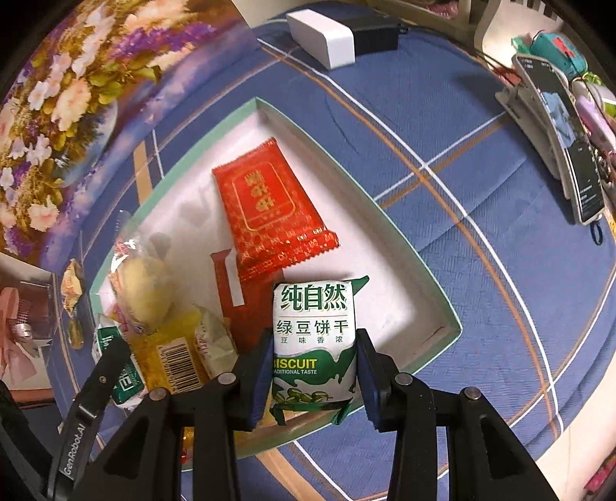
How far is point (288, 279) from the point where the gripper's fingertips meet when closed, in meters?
0.046

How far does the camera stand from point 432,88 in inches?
5.98

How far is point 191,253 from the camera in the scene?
0.610ft

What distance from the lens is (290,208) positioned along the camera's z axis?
0.139 m

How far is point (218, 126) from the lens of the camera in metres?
0.163

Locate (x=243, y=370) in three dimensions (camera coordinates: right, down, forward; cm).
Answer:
(-2.6, 3.8, 8.1)

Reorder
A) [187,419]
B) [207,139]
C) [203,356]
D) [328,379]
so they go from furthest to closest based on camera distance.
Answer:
[207,139], [203,356], [328,379], [187,419]

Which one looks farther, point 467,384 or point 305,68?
point 305,68

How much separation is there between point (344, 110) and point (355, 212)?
0.100m

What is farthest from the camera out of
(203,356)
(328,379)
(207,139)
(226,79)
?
(226,79)

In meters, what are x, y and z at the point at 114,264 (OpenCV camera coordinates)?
(-0.165, -0.005, 0.147)

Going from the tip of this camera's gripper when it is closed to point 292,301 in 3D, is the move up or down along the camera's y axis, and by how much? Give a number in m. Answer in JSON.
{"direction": "up", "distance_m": 0.022}

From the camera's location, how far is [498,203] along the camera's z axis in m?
0.132

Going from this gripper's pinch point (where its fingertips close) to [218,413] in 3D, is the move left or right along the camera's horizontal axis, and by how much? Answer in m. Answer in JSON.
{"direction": "left", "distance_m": 0.029}

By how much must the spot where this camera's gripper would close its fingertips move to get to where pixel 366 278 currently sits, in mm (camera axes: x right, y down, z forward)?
(31, -32, 9)

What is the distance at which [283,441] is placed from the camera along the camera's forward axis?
0.126 m

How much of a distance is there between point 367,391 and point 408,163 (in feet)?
0.503

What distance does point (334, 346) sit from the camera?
103 millimetres

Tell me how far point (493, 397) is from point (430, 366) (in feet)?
0.218

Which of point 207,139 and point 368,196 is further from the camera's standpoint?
point 207,139

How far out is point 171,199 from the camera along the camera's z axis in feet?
0.634

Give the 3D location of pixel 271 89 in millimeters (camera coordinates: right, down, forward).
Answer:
(-42, -190, 191)

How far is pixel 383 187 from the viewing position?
0.155 meters

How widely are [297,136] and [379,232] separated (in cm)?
9.3

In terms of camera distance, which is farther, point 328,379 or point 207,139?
point 207,139

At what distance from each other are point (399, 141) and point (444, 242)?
8.5 cm

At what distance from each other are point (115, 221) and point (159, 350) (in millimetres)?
222
